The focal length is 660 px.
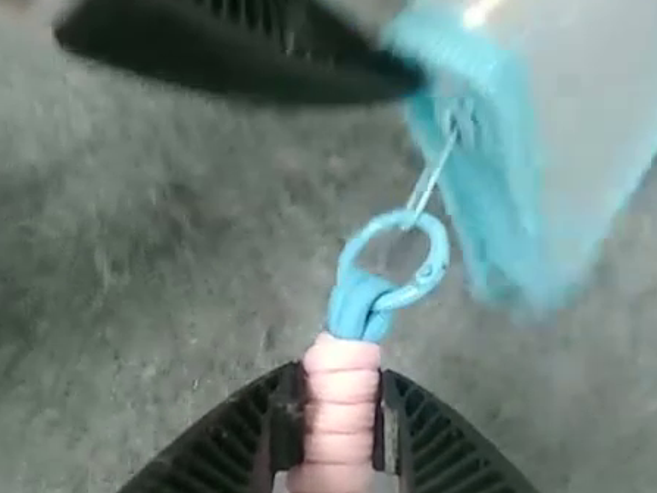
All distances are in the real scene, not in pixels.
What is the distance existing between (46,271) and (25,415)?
0.05m

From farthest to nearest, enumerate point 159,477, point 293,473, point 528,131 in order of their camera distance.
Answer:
point 528,131 → point 293,473 → point 159,477

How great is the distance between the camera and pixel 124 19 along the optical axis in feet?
0.33

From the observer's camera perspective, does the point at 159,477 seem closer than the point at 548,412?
Yes

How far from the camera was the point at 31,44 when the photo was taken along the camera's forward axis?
0.24 meters

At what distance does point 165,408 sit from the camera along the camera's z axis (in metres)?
0.22

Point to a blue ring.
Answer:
(396, 258)

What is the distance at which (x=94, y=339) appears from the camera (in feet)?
0.73

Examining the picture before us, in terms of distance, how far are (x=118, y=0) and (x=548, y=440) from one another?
205 millimetres

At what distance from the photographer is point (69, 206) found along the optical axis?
22.9cm

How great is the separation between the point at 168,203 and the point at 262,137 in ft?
0.13

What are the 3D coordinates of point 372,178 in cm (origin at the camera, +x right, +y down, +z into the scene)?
(1.6, -2.4, 24.1)

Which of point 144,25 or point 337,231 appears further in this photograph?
point 337,231

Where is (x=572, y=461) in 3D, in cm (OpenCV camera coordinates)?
(9.0, 7.9, 23.4)

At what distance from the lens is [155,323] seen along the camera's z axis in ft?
0.74

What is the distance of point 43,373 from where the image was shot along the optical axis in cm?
21.9

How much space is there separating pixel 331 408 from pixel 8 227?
0.15 meters

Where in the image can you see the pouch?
(591, 65)

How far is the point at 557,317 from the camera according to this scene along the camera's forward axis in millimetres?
242

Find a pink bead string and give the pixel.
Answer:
(337,418)
